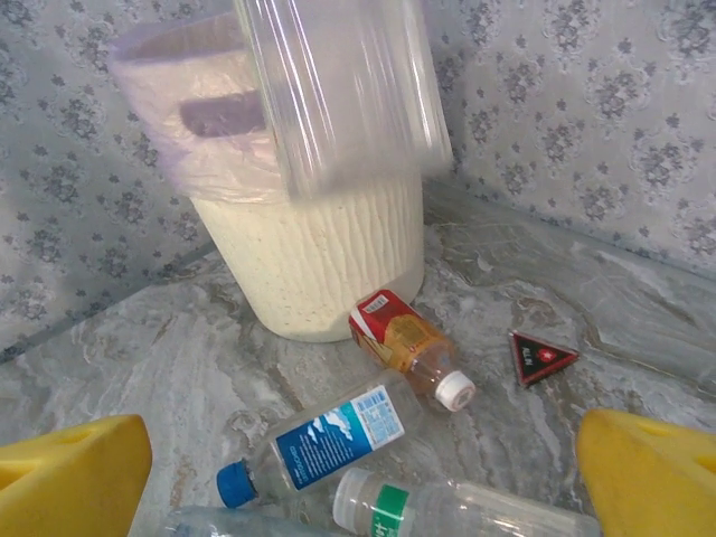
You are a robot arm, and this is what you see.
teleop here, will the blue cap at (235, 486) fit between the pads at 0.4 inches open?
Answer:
no
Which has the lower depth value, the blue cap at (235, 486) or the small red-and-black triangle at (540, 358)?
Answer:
the blue cap
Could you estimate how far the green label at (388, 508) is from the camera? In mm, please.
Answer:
about 283 millimeters
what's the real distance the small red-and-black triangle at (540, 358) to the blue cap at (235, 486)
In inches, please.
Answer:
about 11.1 inches
